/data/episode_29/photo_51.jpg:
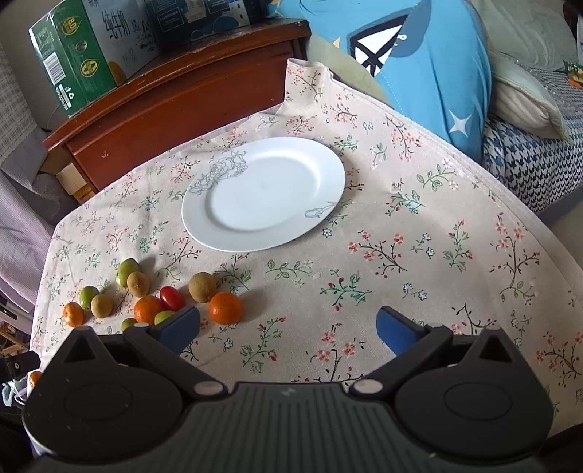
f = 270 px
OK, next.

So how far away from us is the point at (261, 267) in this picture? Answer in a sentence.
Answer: Its depth is about 269 mm.
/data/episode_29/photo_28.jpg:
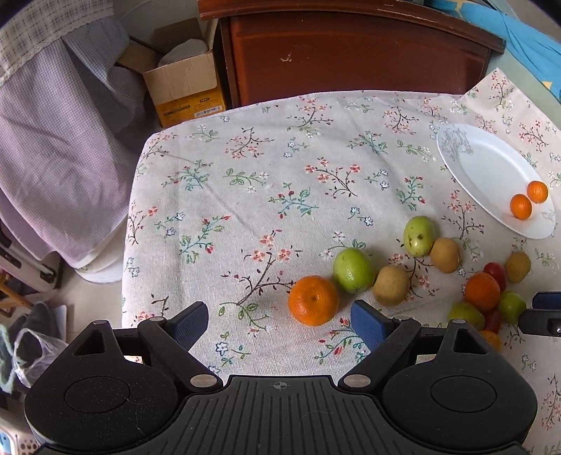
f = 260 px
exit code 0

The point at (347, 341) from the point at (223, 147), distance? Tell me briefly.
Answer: Around 240 mm, point to point.
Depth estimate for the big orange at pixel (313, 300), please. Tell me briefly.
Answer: Depth: 160 mm.
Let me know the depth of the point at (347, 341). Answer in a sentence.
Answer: I'd say 165 mm.
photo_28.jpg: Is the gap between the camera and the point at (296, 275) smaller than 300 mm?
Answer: yes
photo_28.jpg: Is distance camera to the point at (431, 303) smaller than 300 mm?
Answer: yes
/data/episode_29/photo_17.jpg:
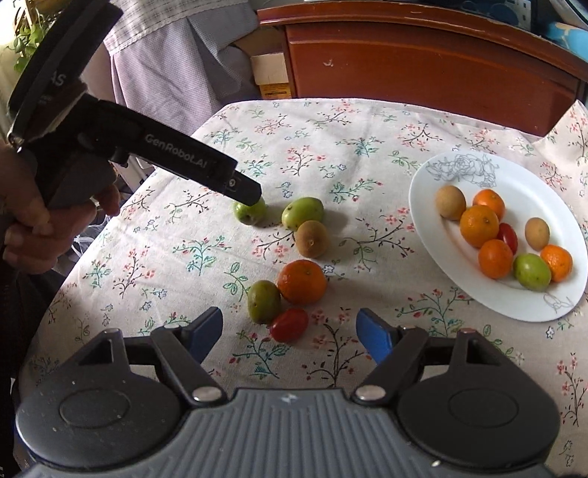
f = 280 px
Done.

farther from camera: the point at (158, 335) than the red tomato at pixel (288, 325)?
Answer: no
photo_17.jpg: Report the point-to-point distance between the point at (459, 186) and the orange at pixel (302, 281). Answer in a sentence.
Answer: It comes to 194 mm.
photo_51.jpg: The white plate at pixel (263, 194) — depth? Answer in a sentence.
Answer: It's 329 mm away.
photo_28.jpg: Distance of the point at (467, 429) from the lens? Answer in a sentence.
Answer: It's roughly 35 mm from the lens.
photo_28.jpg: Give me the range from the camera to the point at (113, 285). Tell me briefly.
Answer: 553 mm or so.
